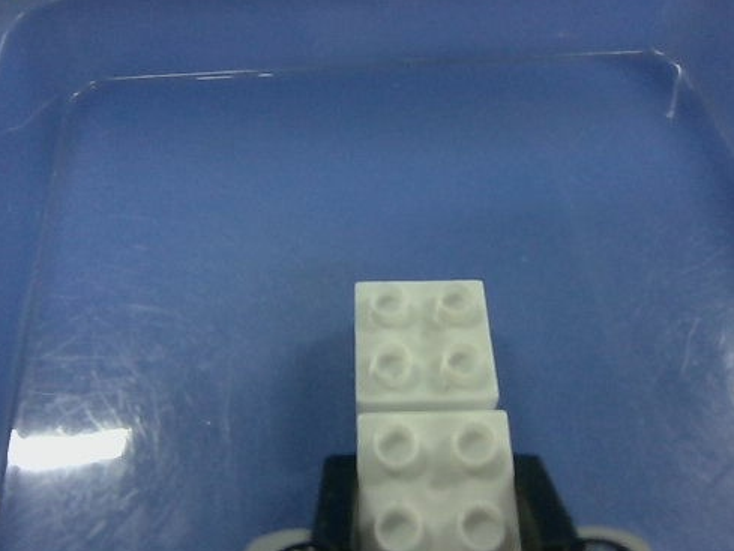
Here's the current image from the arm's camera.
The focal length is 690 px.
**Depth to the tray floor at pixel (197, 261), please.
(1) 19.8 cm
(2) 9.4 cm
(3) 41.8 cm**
1

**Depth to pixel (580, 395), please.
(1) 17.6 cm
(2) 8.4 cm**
1

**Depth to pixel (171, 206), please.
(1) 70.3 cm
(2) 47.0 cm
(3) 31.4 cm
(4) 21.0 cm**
4

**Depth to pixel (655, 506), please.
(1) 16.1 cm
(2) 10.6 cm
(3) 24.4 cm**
1

